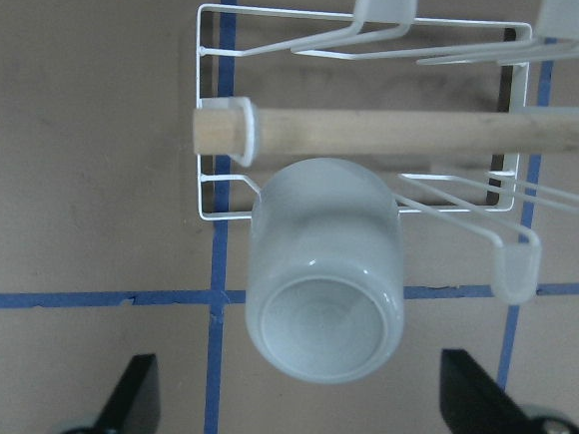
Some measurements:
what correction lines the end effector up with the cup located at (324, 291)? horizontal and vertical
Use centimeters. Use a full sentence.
The horizontal and vertical correction to target the cup located at (324, 291) is 1.0 cm right and 2.4 cm up.
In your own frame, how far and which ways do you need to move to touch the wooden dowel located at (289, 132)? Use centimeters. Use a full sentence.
The end effector reaches the wooden dowel located at (289, 132) with its fingertips after moving 0.4 cm left, 7.8 cm up and 2.2 cm back.
